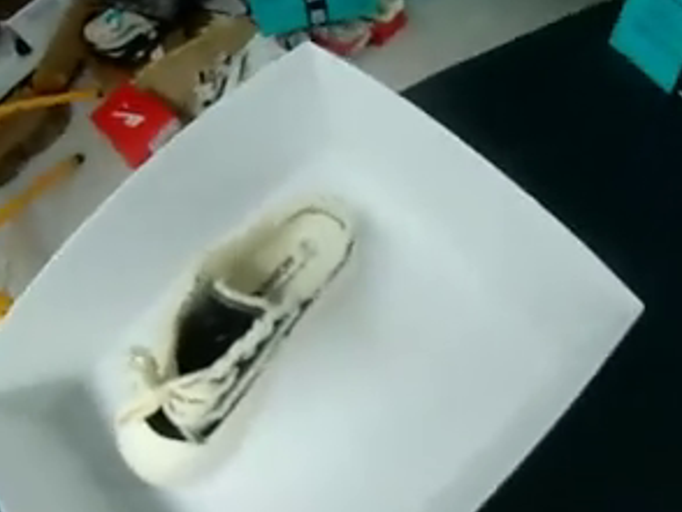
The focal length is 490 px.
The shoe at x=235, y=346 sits 30 cm from the camera.
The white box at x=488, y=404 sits 36 cm from the camera.
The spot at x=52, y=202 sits 141 cm from the camera.
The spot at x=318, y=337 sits 39 cm from the camera.
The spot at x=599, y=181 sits 44 cm from the camera.
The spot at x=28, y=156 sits 152 cm from the camera.
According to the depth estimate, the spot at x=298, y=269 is 37 cm from the camera.
